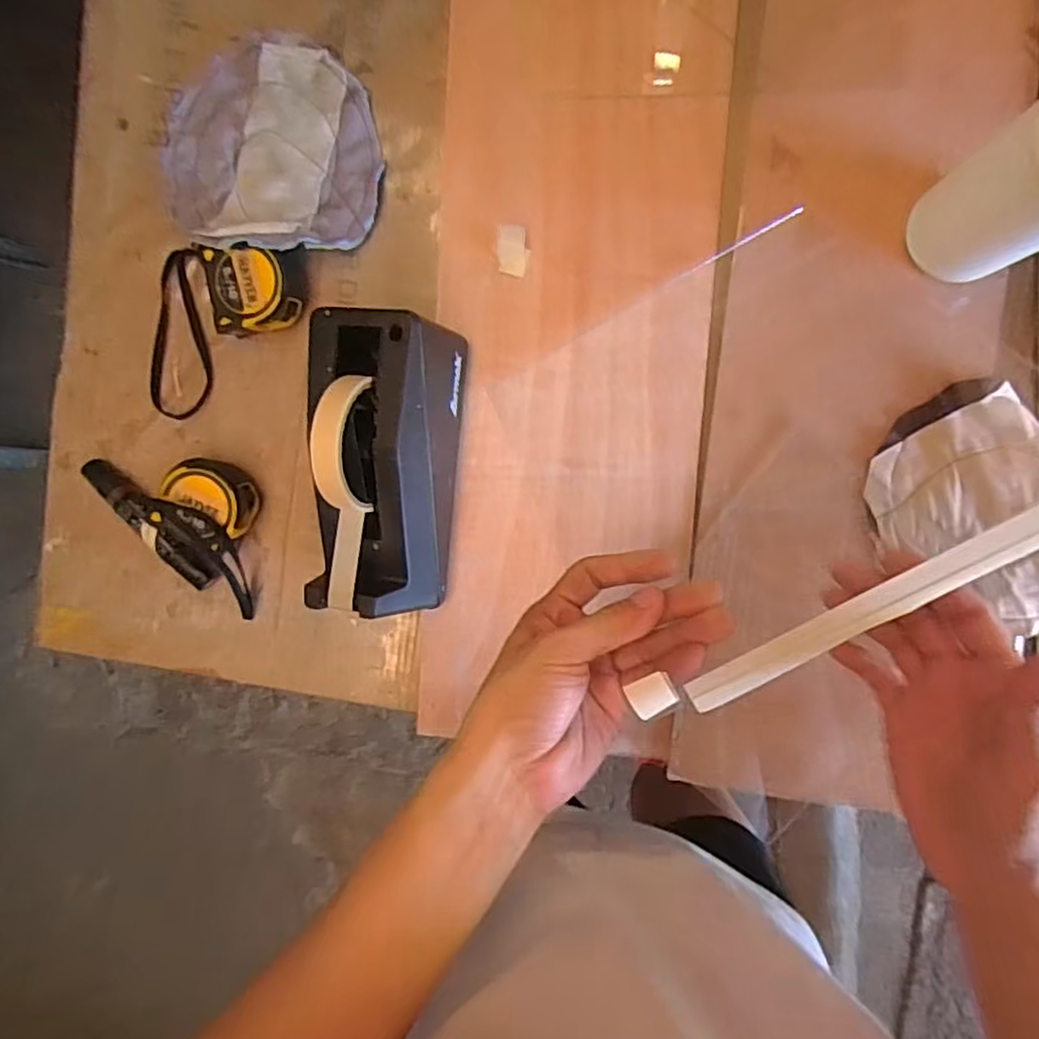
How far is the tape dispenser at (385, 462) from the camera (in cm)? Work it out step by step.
Edges: (385, 308), (378, 619)
Actual size ≈ 21.2 cm
Size in the image = √((385 - 378)² + (619 - 308)²) = 311 px
Focal length ≈ 680 px
Distance from the camera = focal length × actual size / size in the image = 680 × 21.2 / 311 = 46.4 cm
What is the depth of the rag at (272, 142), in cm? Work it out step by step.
Edges: (161, 153), (383, 153)
Actual size ≈ 16.4 cm
Size in the image = 383 - 161 = 222 px
Distance from the camera = focal length × actual size / size in the image = 680 × 16.4 / 222 = 50.2 cm
